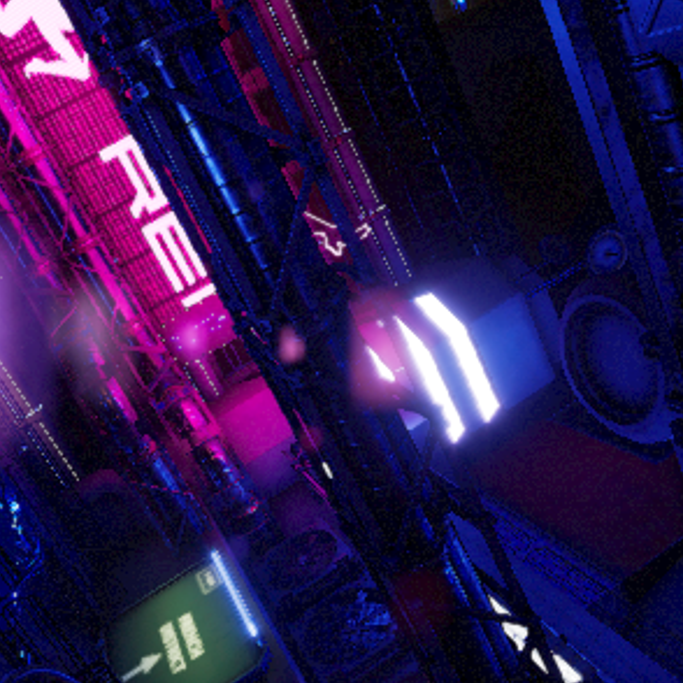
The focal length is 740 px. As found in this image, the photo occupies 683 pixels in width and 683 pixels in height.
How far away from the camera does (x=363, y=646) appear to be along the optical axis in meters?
27.1

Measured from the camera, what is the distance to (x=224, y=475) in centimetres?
3370

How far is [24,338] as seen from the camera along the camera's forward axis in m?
39.7

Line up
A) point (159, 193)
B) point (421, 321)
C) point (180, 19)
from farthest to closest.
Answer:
1. point (421, 321)
2. point (159, 193)
3. point (180, 19)

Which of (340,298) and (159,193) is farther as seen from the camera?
(159,193)

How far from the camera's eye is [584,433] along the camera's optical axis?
4467 centimetres

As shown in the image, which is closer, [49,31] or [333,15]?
[49,31]

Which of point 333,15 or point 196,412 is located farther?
point 333,15

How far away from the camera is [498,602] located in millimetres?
24177

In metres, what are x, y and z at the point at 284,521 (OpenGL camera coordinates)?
(-3.15, -9.17, -37.76)

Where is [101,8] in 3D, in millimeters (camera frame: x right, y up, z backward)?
(-3307, 4523, -9751)

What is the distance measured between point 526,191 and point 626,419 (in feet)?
179

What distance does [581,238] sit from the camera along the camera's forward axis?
191ft

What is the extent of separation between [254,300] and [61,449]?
108ft

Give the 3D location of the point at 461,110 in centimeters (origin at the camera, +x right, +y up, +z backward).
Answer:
(765, 1561, -5172)

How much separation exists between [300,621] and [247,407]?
1457 cm

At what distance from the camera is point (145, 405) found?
42.9 m

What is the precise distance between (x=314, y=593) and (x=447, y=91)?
34.7 metres

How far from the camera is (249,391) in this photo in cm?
4235

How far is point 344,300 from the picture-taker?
1354 centimetres

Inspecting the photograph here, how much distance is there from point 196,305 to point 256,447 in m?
8.61

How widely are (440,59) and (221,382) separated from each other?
2582cm

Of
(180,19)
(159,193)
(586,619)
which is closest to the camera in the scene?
(180,19)
